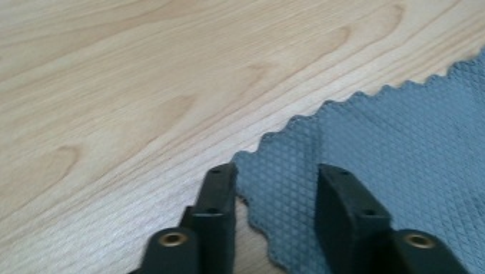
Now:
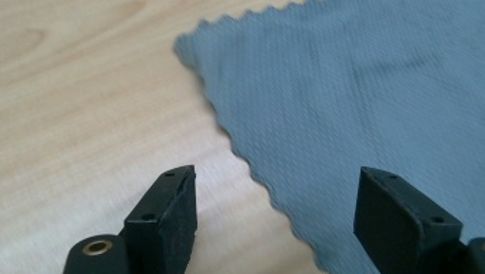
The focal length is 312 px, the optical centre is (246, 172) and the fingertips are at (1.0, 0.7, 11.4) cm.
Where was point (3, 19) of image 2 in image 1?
[37, 132]
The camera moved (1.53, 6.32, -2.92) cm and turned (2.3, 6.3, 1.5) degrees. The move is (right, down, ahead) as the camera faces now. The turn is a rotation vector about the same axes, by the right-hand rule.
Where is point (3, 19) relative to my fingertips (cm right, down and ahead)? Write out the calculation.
In image 1: (37, 132)
Lens distortion: small
Corrected for the turn = (37, 132) rotated by (-2.3, -6.3, -1.5) degrees = (-17, 148)
Parallax in y = 148 - 19 = 129 px
Pixels from centre = 148 - 172 = -24 px
Depth = (focal length * move down - pixels from centre * move ahead) / parallax = (312 * 6.32 - (-24) * (-2.92)) / 129 = (1971.84 - 70.08) / 129 = 1901.76 / 129 = 14.7 cm
Right of the camera ~ -11.6 cm
Down from the camera ~ -7.3 cm
Offset = (right, down, depth) - fingertips = (-11.6, -7.3, 14.7) - (1.0, 0.7, 11.4) = (-12.6, -8.0, 3.3) cm
If I closed now, would that point be between the fingertips? no
